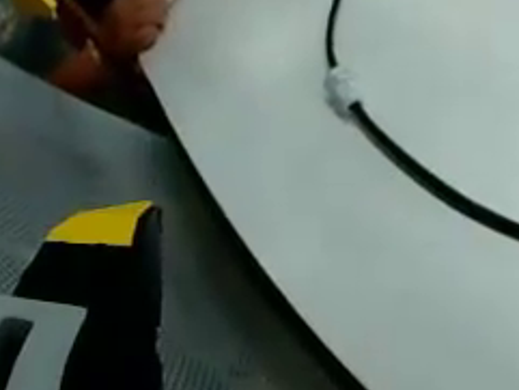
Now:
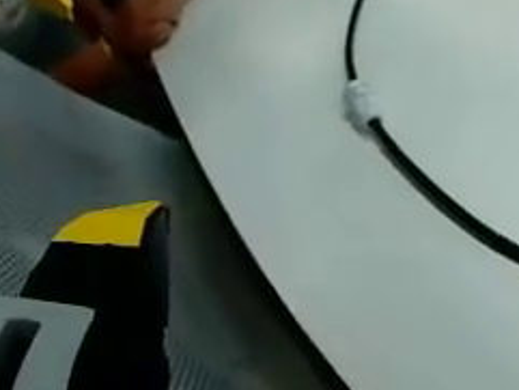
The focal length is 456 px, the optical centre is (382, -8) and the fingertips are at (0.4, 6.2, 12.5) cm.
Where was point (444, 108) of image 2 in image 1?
[423, 91]
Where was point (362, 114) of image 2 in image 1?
[343, 100]
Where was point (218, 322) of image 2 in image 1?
[215, 319]
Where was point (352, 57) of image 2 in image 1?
[332, 46]
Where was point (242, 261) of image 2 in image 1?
[238, 257]
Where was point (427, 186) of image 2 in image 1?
[409, 164]
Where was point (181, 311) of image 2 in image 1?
[175, 309]
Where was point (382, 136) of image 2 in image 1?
[363, 119]
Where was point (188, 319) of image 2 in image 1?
[182, 318]
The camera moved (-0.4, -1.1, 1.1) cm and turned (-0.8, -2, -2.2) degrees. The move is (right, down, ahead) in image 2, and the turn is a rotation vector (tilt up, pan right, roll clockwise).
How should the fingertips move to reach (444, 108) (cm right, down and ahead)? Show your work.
In image 1: (423, 91)
Lens distortion: small
Corrected for the turn = (423, 91) rotated by (0.8, 2, 2.2) degrees = (435, 87)
Disparity in y = 87 - 108 = -21 px
Pixels from centre = 87 - (-8) = 95 px
Depth = (focal length * move down - pixels from centre * move ahead) / disparity = (456 * (-1.1) - 95 * 1.1) / (-21) = (-501.6 - 104.5) / (-21) = -606.1 / (-21) = 28.9 cm
Right of the camera ≈ 4.1 cm
Down from the camera ≈ 7.6 cm
From the fingertips = (right, down, depth) - fingertips = (4.1, 7.6, 28.9) - (0.4, 6.2, 12.5) = (3.7, 1.4, 16.4) cm
Between the fingers? no
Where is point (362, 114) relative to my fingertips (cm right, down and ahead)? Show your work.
In image 1: (343, 100)
Lens distortion: small
Corrected for the turn = (343, 100) rotated by (0.8, 2, 2.2) degrees = (355, 92)
Disparity in y = 92 - 114 = -22 px
Pixels from centre = 92 - (-8) = 100 px
Depth = (focal length * move down - pixels from centre * move ahead) / disparity = (456 * (-1.1) - 100 * 1.1) / (-22) = (-501.6 - 110) / (-22) = -611.6 / (-22) = 27.8 cm
Right of the camera ≈ -1.2 cm
Down from the camera ≈ 7.7 cm
From the fingertips = (right, down, depth) - fingertips = (-1.2, 7.7, 27.8) - (0.4, 6.2, 12.5) = (-1.6, 1.5, 15.3) cm
Between the fingers? no
